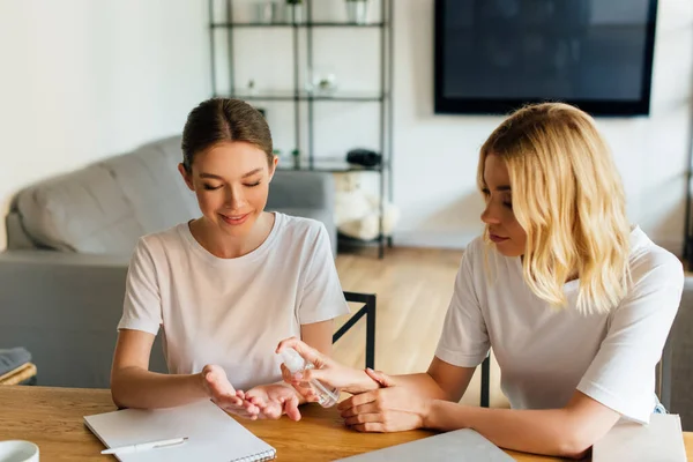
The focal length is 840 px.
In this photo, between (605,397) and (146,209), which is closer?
(605,397)

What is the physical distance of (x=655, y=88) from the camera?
4758 mm

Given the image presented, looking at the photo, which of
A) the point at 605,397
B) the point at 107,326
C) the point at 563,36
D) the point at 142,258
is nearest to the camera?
the point at 605,397

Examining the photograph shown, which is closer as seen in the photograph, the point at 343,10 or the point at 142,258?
the point at 142,258

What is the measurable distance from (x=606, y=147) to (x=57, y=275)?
1.90 meters

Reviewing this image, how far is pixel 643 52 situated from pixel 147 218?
9.73 ft

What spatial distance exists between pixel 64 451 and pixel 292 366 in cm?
36

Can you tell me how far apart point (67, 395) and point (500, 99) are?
3909mm

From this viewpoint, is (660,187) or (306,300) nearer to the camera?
(306,300)

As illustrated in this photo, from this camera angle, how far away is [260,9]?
501 cm

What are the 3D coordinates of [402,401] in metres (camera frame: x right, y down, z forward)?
(0.09, 0.27, 1.31)

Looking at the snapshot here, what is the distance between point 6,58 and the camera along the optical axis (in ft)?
9.33

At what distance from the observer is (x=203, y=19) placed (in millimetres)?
4953

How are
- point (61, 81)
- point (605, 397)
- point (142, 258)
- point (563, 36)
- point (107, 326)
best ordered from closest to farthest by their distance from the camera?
1. point (605, 397)
2. point (142, 258)
3. point (107, 326)
4. point (61, 81)
5. point (563, 36)

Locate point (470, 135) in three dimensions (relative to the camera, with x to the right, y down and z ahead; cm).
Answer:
(74, -57, 502)

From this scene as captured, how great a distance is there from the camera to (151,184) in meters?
3.52

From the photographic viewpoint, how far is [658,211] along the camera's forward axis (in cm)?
489

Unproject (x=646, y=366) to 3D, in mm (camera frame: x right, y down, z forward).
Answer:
(463, 209, 1296)

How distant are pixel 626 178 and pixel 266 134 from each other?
3801 mm

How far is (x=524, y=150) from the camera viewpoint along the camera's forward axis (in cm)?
130

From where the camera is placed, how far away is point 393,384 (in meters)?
1.40

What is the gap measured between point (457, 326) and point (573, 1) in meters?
3.68

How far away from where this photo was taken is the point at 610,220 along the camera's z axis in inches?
52.5
